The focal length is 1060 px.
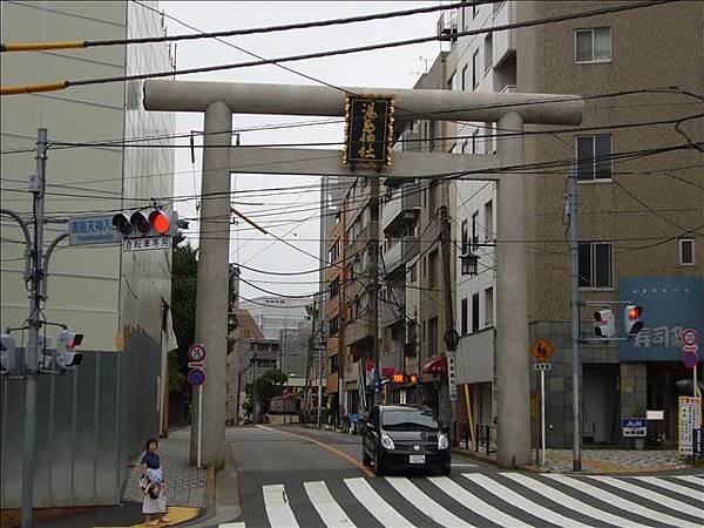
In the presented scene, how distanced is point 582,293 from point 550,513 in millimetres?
17525

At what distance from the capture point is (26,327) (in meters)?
18.0

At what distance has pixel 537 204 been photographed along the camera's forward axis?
3703 cm

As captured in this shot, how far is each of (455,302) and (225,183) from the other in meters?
24.0

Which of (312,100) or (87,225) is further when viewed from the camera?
(312,100)

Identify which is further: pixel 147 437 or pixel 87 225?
pixel 147 437

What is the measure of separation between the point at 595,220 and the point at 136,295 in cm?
1774

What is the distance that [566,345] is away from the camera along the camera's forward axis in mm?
36188

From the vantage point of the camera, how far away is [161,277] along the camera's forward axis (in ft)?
121

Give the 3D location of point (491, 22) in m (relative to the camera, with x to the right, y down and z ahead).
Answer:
(5.71, -9.90, 43.44)

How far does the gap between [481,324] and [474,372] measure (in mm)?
2110

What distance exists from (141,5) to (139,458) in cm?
1168

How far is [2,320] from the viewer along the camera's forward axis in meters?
18.5

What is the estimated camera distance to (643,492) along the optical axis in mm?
22547

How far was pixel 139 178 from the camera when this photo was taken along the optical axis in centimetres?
2569

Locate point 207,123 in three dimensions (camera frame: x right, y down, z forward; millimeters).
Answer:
(-3702, -3582, 27031)

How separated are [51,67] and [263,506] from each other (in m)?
9.35

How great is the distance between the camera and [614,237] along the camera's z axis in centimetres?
3647

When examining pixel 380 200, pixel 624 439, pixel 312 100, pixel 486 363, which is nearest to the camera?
pixel 312 100

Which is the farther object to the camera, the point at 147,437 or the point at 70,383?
the point at 147,437

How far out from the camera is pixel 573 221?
27.6 metres

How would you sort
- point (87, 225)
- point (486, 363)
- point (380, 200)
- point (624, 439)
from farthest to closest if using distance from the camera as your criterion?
1. point (380, 200)
2. point (486, 363)
3. point (624, 439)
4. point (87, 225)

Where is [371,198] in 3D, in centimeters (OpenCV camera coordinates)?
(121, -407, 6612)
